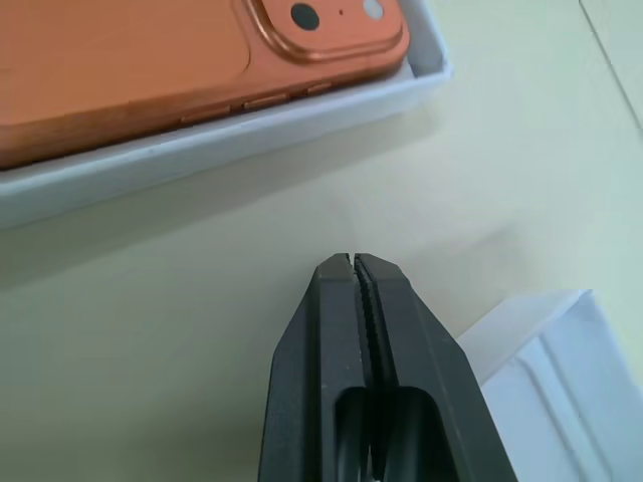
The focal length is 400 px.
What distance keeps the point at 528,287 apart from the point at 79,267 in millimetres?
128

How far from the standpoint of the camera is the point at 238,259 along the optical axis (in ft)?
0.32

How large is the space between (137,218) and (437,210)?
0.274 ft

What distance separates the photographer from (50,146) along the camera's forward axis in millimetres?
71

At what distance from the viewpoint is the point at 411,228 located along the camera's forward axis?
11.5cm

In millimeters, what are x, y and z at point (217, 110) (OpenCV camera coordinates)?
(-21, -28, 85)

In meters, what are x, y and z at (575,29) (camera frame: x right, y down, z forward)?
(0.116, -0.095, 0.176)

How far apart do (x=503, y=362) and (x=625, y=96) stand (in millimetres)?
165

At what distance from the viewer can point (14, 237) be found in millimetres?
82

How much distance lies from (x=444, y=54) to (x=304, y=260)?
0.08 m

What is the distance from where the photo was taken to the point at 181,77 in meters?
0.08

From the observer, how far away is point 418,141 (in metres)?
0.12

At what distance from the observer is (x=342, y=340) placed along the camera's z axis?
6.3 cm

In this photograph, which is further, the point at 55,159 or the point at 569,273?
the point at 569,273

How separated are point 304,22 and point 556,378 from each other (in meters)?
0.12

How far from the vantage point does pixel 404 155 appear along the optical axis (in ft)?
0.39

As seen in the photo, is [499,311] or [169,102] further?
[499,311]

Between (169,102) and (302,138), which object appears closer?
(169,102)

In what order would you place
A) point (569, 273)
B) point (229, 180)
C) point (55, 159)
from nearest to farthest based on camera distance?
point (55, 159)
point (229, 180)
point (569, 273)

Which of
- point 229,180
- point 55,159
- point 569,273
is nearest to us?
point 55,159

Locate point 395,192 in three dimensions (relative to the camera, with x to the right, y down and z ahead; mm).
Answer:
(23, -14, 116)

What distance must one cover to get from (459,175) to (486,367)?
0.207ft

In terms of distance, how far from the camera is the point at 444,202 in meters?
0.12
